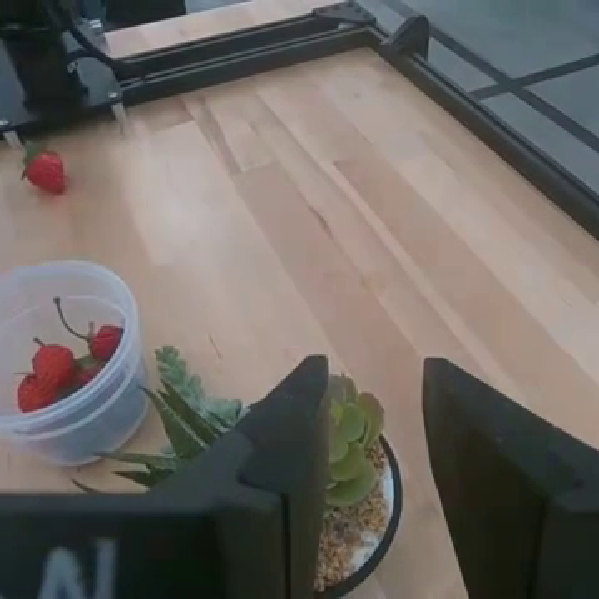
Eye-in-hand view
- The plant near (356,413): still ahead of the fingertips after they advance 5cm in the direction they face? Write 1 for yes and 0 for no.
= 1
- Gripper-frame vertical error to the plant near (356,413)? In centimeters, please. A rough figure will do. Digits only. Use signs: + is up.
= -9
